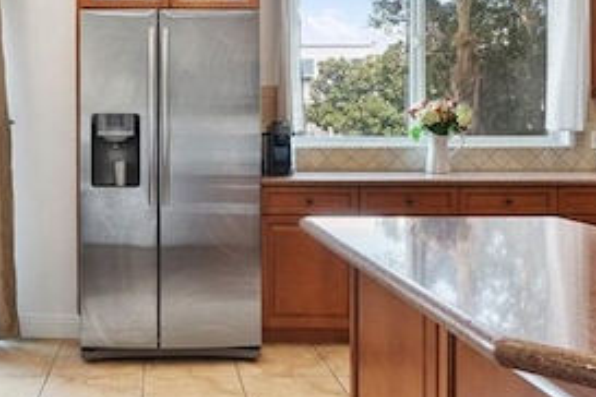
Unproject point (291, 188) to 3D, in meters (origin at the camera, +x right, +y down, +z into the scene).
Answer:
(-0.05, -0.06, 3.84)

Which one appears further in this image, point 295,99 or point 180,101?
point 295,99

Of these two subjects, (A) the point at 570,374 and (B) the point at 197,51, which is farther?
(B) the point at 197,51

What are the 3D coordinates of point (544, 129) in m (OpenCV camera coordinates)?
(1.51, -0.45, 4.80)

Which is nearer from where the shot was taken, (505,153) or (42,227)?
(42,227)

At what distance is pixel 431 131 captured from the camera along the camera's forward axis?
4334 mm

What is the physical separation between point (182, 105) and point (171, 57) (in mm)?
250

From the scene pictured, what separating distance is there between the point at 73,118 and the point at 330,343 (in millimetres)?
1915

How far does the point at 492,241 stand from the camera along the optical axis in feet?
5.91

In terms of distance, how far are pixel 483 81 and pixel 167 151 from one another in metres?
2.26

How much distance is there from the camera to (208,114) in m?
3.51

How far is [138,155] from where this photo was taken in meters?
3.49

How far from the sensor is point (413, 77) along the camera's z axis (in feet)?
15.2

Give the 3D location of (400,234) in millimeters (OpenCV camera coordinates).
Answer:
(249, 87, 1895)

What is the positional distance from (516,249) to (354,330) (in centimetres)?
69

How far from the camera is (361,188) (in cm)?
391

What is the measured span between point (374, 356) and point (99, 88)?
2036 mm

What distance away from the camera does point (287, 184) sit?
382 cm

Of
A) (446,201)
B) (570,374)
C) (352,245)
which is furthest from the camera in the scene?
(446,201)

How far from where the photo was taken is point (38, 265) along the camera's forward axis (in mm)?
3851

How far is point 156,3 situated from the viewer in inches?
134

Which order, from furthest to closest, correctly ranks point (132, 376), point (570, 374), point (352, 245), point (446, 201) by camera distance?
1. point (446, 201)
2. point (132, 376)
3. point (352, 245)
4. point (570, 374)

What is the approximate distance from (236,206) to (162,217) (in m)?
0.39
